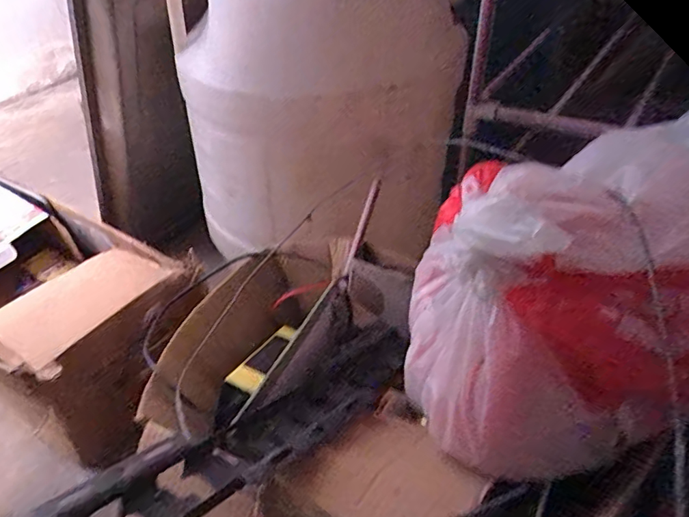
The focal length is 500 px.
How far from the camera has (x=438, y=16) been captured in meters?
0.65

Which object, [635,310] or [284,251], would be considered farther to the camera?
[284,251]

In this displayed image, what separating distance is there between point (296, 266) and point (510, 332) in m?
0.34

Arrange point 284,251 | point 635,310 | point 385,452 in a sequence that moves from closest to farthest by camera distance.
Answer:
point 635,310
point 385,452
point 284,251

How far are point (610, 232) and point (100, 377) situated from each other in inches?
21.29

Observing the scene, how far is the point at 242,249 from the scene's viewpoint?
2.318 feet

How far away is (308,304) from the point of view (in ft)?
2.05

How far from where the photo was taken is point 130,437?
0.56m

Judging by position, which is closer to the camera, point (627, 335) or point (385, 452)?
point (627, 335)

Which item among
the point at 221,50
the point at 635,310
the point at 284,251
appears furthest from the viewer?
the point at 284,251

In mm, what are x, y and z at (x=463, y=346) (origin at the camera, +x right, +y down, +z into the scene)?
(81, 62, 369)

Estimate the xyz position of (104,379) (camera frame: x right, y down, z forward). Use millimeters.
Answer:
(-288, 145, 578)

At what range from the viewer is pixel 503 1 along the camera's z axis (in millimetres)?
457

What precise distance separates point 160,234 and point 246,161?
0.28 meters

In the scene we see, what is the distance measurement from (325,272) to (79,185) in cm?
130.5

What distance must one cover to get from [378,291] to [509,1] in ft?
1.01

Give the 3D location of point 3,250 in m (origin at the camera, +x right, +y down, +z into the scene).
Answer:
(-0.500, -0.011, 0.683)

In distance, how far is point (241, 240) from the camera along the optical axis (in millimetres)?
688

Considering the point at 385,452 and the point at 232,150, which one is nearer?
the point at 385,452

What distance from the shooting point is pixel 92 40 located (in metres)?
0.62

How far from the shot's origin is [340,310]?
0.57m

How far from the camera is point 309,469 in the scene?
388mm

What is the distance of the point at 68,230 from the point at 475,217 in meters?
0.66
